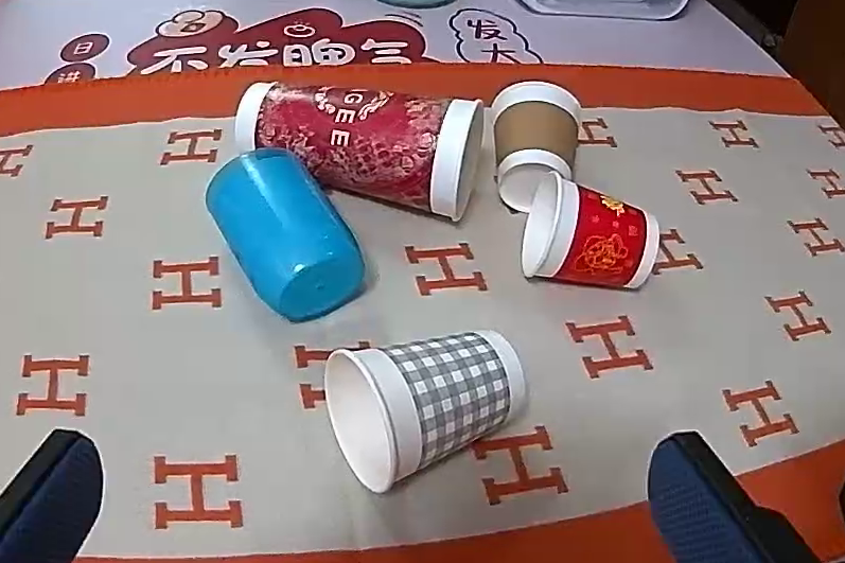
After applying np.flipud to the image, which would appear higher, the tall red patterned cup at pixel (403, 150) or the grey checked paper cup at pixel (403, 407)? the grey checked paper cup
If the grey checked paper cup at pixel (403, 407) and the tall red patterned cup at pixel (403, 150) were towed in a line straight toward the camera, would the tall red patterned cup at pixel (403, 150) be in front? no
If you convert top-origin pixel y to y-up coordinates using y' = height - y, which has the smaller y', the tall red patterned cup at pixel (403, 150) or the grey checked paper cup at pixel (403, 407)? the grey checked paper cup
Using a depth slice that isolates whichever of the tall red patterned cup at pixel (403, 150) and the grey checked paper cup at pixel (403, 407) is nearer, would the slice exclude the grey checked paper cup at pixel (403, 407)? no
